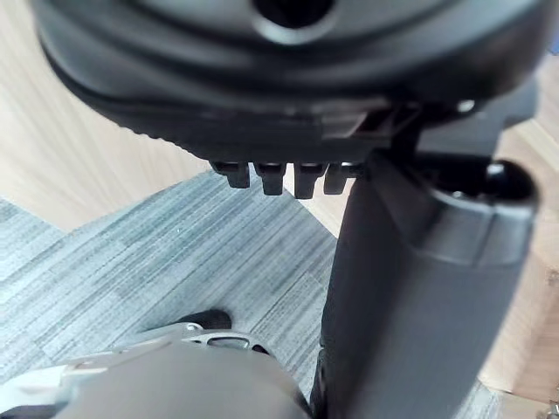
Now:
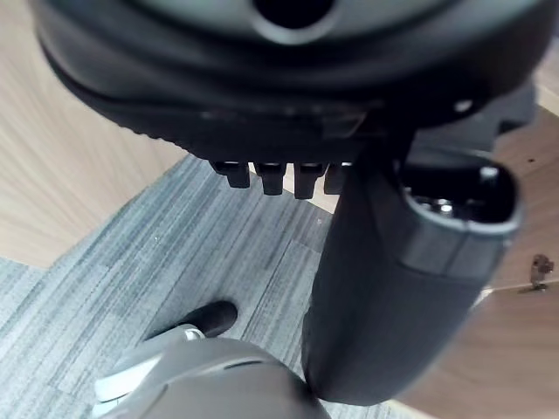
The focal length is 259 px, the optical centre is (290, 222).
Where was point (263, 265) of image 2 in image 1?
[271, 289]
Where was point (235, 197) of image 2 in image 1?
[265, 212]
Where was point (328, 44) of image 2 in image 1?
on the gripper
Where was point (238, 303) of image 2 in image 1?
[234, 319]
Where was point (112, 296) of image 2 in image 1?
[120, 275]
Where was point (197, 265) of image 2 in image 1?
[208, 269]
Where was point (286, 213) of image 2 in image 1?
[309, 243]
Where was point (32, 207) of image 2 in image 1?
[71, 177]
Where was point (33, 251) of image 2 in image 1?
[61, 215]
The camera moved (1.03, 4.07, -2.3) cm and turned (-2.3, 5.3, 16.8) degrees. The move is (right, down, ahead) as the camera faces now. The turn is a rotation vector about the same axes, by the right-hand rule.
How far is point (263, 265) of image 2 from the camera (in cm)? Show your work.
In image 1: (271, 289)
Lens distortion: small
With the camera's turn undone = (271, 289) rotated by (2.3, -5.3, -16.8) degrees = (266, 285)
Shift in y = 285 − 265 = 20 px
Pixels from centre = 285 − 222 = 63 px
Depth = (focal length × move down − pixels from centre × move ahead) ÷ shift = (259 × 4.07 − 63 × (-2.3)) ÷ 20 = (1054.13 − (-144.9)) ÷ 20 = 1199.03 ÷ 20 = 60.0 cm
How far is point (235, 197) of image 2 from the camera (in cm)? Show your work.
In image 1: (265, 212)
Lens distortion: small
With the camera's turn undone = (265, 212) rotated by (2.3, -5.3, -16.8) degrees = (237, 213)
Shift in y = 213 − 197 = 16 px
Pixels from centre = 213 − 222 = -9 px
Depth = (focal length × move down − pixels from centre × move ahead) ÷ shift = (259 × 4.07 − (-9) × (-2.3)) ÷ 16 = (1054.13 − 20.7) ÷ 16 = 1033.43 ÷ 16 = 64.6 cm
